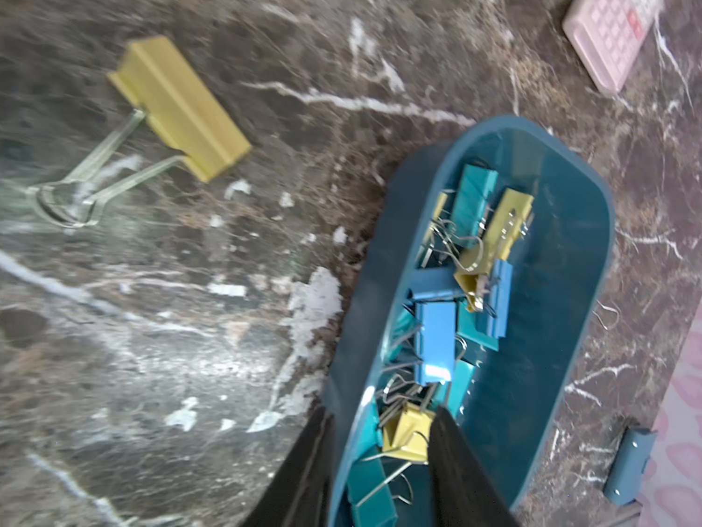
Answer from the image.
[request] How close are the fingertips to the yellow binder clip at [154, 78], distance-wise, in inches? Roughly is fine.
[reply] 6
